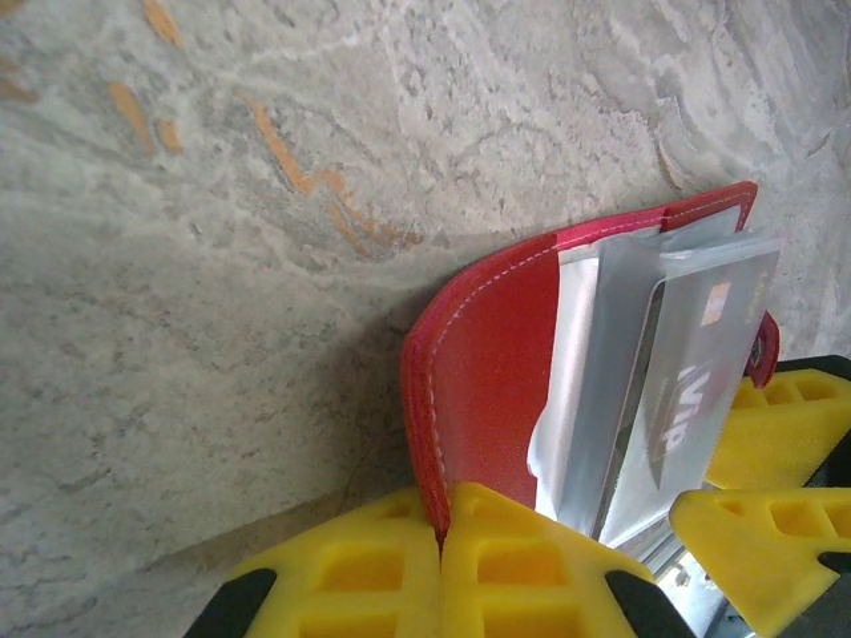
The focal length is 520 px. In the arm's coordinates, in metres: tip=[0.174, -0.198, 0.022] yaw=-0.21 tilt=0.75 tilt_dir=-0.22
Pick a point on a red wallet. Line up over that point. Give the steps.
Red wallet: at (476, 355)
Spot straight below the gripper: (390, 475)
Offset right in the picture ≈ 0.014 m
Offset up in the picture ≈ 0.024 m
Picture right, in the arm's axes = (cos(yaw), sin(yaw)) = (cos(-0.21), sin(-0.21)) = (0.978, -0.208)
Picture up, in the arm's axes = (-sin(yaw), cos(yaw)) = (0.208, 0.978)
Move = offset right × picture right + offset up × picture up = 0.014 × (0.978, -0.208) + 0.024 × (0.208, 0.978) = (0.019, 0.021) m
Goal = tip + move = (0.174, -0.198) + (0.019, 0.021) = (0.193, -0.177) m
Distance to move = √(0.019² + 0.021²) = 0.028 m
Lined up before the move (within 0.02 m)? 0.028 ≥ 0.02, so no
